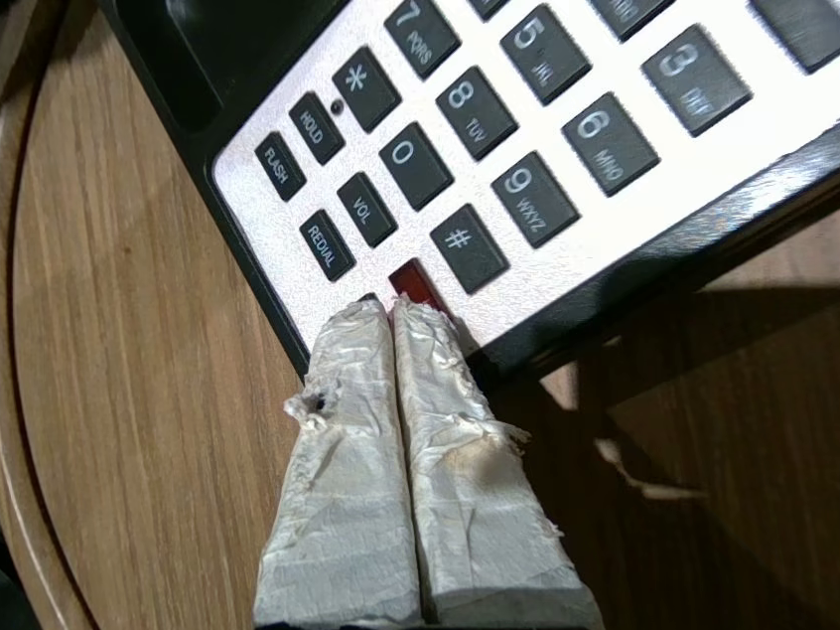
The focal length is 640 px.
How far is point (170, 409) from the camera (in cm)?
20.8
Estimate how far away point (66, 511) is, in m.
0.234
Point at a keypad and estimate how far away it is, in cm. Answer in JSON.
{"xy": [703, 90], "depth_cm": 9.8}
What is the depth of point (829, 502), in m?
0.130
